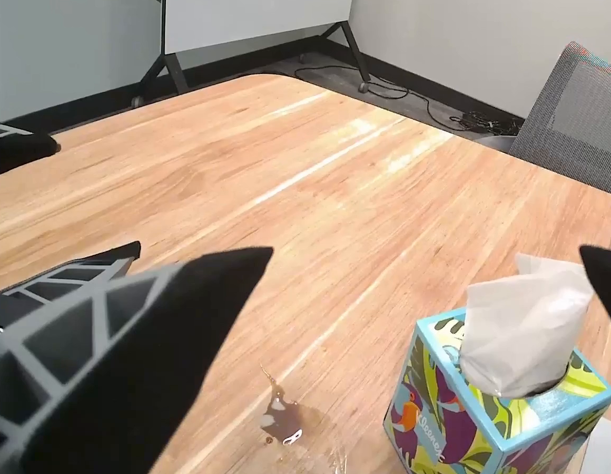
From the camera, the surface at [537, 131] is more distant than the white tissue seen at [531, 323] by 29 inches.
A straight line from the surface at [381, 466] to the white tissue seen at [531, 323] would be 8 inches long.
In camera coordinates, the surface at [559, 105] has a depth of 40 inches.
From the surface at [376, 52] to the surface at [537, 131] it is 78 inches.
